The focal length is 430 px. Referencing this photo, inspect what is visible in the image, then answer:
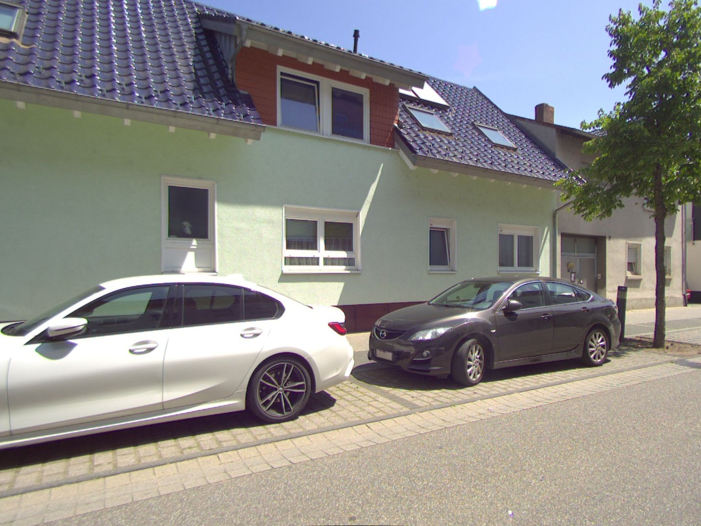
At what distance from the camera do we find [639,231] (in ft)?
57.6

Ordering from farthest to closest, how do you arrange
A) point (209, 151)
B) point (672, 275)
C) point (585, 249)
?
point (672, 275) > point (585, 249) > point (209, 151)

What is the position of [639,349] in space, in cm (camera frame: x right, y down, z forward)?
(545, 156, 803)

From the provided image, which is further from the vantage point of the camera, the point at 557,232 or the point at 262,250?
the point at 557,232

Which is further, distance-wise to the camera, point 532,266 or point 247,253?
point 532,266

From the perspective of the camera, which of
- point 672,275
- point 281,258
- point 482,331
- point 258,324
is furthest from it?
point 672,275

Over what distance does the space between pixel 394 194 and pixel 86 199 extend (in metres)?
6.68

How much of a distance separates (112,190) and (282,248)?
11.2 feet

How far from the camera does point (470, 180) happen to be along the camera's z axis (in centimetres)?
1242

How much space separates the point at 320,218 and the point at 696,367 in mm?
7507

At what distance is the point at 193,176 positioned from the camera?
866 cm

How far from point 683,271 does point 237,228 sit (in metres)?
23.5

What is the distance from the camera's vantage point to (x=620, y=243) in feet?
55.2

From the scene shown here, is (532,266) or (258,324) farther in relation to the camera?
(532,266)

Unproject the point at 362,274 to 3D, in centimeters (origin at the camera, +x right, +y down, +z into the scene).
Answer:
(30, 27, 1049)

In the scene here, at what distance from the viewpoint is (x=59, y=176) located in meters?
7.40

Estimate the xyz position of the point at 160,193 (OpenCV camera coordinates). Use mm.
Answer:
(-3625, -1262, 8324)

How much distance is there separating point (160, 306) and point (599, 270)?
54.6 ft

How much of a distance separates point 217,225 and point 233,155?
144 centimetres

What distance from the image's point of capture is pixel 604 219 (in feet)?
53.2

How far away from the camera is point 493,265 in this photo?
12875mm

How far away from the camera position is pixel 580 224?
50.4 ft

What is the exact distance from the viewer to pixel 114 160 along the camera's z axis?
780 cm
